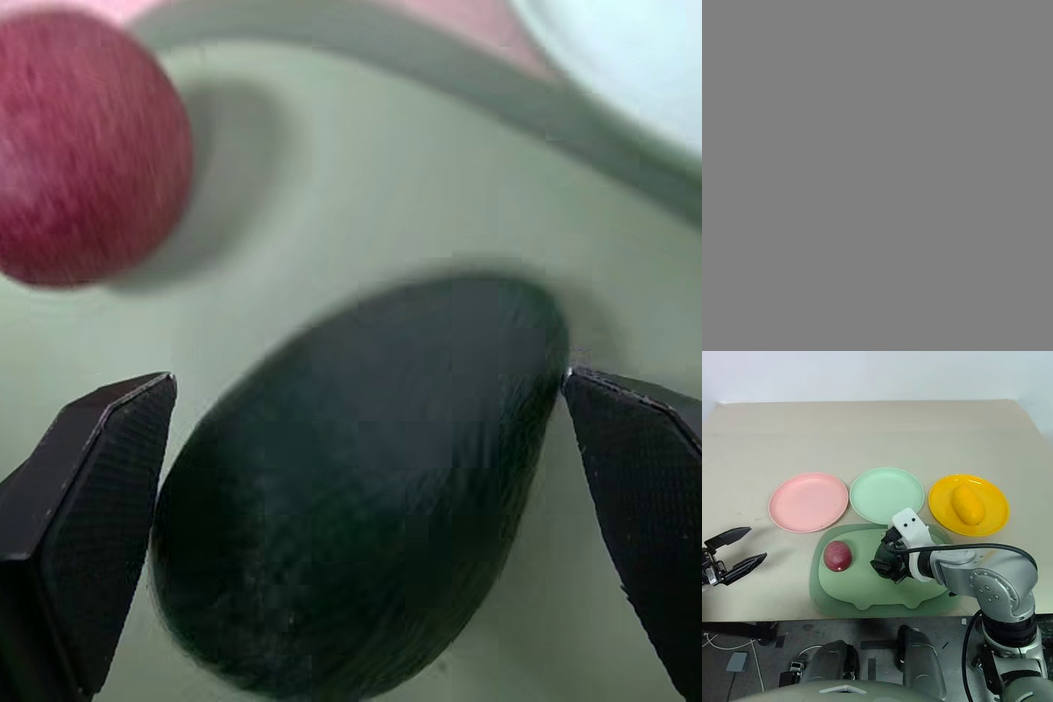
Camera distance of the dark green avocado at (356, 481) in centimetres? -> 7.7
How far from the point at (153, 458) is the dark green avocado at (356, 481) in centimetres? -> 3.3
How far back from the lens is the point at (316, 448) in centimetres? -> 8.0
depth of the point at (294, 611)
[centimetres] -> 7.3
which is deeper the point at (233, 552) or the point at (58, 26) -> point at (58, 26)
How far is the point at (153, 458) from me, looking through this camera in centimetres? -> 8.8
